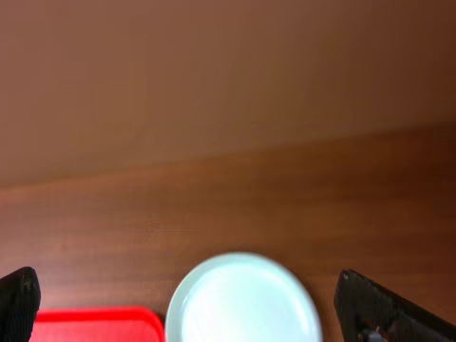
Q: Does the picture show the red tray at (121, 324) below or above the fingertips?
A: Below
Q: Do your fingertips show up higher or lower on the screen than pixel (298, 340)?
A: Higher
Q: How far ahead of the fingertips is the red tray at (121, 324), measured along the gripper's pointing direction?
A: Around 23.0 cm
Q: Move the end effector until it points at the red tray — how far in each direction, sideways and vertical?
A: Left by 9.5 cm, down by 30.6 cm
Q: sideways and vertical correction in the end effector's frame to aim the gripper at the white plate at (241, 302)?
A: Right by 7.2 cm, down by 26.3 cm
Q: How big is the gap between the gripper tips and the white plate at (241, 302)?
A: Around 35.7 cm
